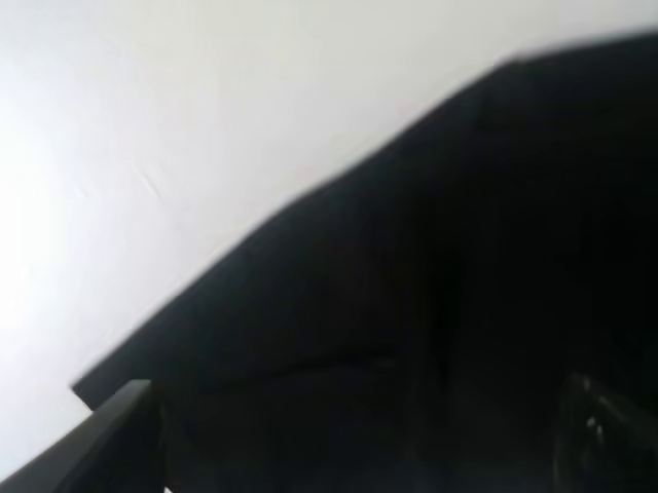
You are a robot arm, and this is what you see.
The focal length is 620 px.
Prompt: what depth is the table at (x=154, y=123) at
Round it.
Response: Estimated at 19 cm.

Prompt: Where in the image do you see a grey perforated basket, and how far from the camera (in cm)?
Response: I can't answer that: there isn't a grey perforated basket in the photo.

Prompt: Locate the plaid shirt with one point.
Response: I don't see any plaid shirt in this image.

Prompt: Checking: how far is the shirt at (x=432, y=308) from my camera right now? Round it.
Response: The depth is 20 cm.

